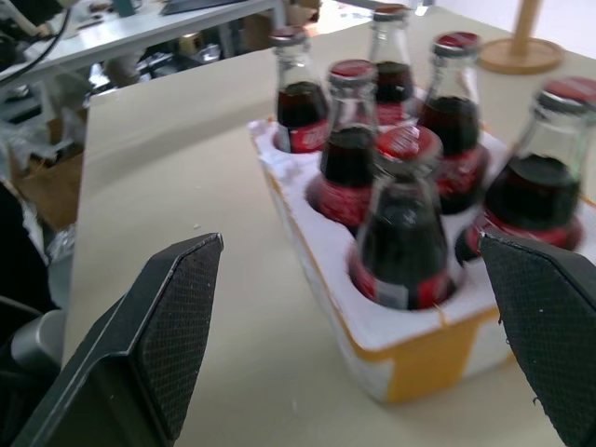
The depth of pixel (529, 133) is 186 mm.
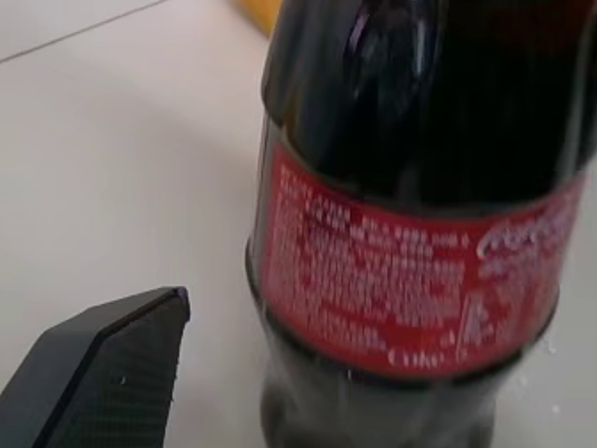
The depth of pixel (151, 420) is 89 mm.
